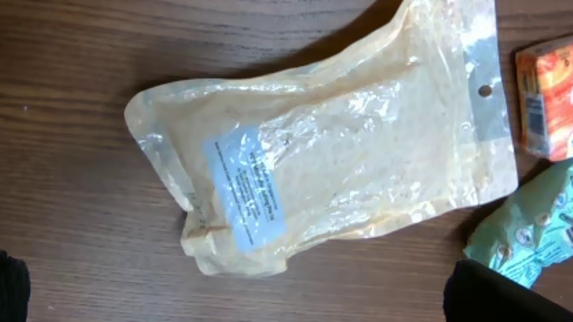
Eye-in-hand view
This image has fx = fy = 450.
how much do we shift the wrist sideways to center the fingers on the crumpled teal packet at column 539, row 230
right by 20.6 centimetres
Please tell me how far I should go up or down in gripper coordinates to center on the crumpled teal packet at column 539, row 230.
down by 12.5 centimetres
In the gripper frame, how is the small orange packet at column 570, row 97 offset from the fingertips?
right by 21.7 centimetres, then down by 3.9 centimetres, then forward by 19.0 centimetres
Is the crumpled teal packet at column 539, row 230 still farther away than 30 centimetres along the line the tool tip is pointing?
no
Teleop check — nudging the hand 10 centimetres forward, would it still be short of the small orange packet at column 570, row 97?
yes
